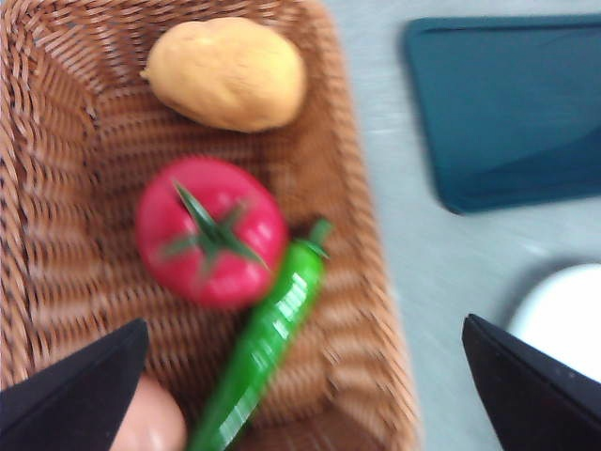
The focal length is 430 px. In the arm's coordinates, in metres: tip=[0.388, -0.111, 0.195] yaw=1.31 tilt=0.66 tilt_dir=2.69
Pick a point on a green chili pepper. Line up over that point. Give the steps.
Green chili pepper: at (268, 343)
Going straight down, the gripper lands at: (276, 341)
Error right in the image ≈ -0.005 m
Error up in the image ≈ -0.001 m
Image right, in the arm's axes = (cos(yaw), sin(yaw)) = (cos(1.31), sin(1.31)) = (0.258, 0.966)
Image up, in the arm's axes = (-sin(yaw), cos(yaw)) = (-0.966, 0.258)
Move = error right * image right + error up * image up = -0.005 * (0.258, 0.966) + (-0.001) * (-0.966, 0.258) = (0.000, -0.005) m
Goal = tip + move = (0.388, -0.111) + (0.000, -0.005) = (0.388, -0.116) m
Length of the move = sqrt(0.000^2 + (-0.005)^2) = 0.005 m
Lined up before moving (within 0.02 m)? 0.005 < 0.02, so yes
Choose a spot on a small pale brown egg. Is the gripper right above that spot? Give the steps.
Small pale brown egg: at (151, 424)
Going straight down, the gripper lands at: (276, 341)
Error right in the image ≈ -0.064 m
Error up in the image ≈ -0.041 m
Image right, in the arm's axes = (cos(yaw), sin(yaw)) = (cos(1.31), sin(1.31)) = (0.258, 0.966)
Image up, in the arm's axes = (-sin(yaw), cos(yaw)) = (-0.966, 0.258)
Move = error right * image right + error up * image up = -0.064 * (0.258, 0.966) + (-0.041) * (-0.966, 0.258) = (0.023, -0.072) m
Goal = tip + move = (0.388, -0.111) + (0.023, -0.072) = (0.411, -0.183) m
Length of the move = sqrt(0.023^2 + (-0.072)^2) = 0.076 m
Lined up (within 0.02 m)? 0.076 >= 0.02, so no
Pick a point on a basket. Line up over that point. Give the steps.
Basket: at (66, 179)
Going straight down, the gripper lands at: (276, 341)
Error right in the image ≈ -0.125 m
Error up in the image ≈ 0.092 m
Image right, in the arm's axes = (cos(yaw), sin(yaw)) = (cos(1.31), sin(1.31)) = (0.258, 0.966)
Image up, in the arm's axes = (-sin(yaw), cos(yaw)) = (-0.966, 0.258)
Move = error right * image right + error up * image up = -0.125 * (0.258, 0.966) + 0.092 * (-0.966, 0.258) = (-0.121, -0.097) m
Goal = tip + move = (0.388, -0.111) + (-0.121, -0.097) = (0.267, -0.208) m
Length of the move = sqrt((-0.121)^2 + (-0.097)^2) = 0.155 m
Lined up before moving (within 0.02 m)? 0.155 >= 0.02, so no
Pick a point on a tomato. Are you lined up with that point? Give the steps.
Tomato: at (211, 232)
Going straight down, the gripper lands at: (276, 341)
Error right in the image ≈ -0.037 m
Error up in the image ≈ 0.051 m
Image right, in the arm's axes = (cos(yaw), sin(yaw)) = (cos(1.31), sin(1.31)) = (0.258, 0.966)
Image up, in the arm's axes = (-sin(yaw), cos(yaw)) = (-0.966, 0.258)
Move = error right * image right + error up * image up = -0.037 * (0.258, 0.966) + 0.051 * (-0.966, 0.258) = (-0.059, -0.023) m
Goal = tip + move = (0.388, -0.111) + (-0.059, -0.023) = (0.329, -0.134) m
Length of the move = sqrt((-0.059)^2 + (-0.023)^2) = 0.063 m
Lined up (within 0.02 m)? 0.063 >= 0.02, so no
